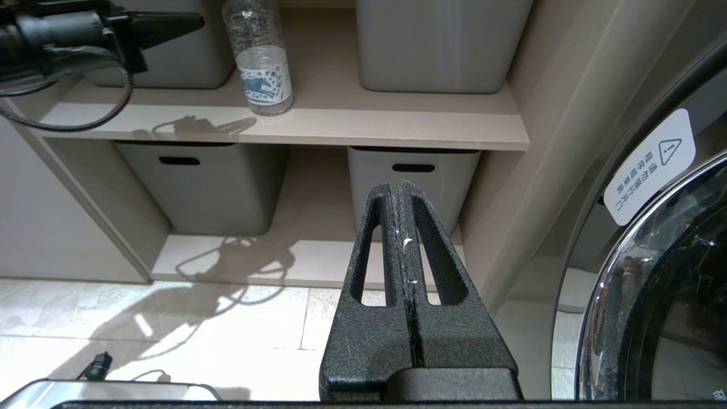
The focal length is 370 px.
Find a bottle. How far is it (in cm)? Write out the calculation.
Position in the image: (258, 56)
Edge pixels: (235, 60), (286, 51)
Size in the image = sqrt((286 - 235)^2 + (60 - 51)^2) = 52 px
Real size: about 7.0 cm
Depth = focal length * real size / size in the image = 370 * 7.0 / 52 = 49.8 cm
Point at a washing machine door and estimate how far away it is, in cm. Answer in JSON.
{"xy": [654, 295], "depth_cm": 31.8}
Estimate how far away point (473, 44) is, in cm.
53.2
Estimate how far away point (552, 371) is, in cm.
43.2
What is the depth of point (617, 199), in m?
0.33
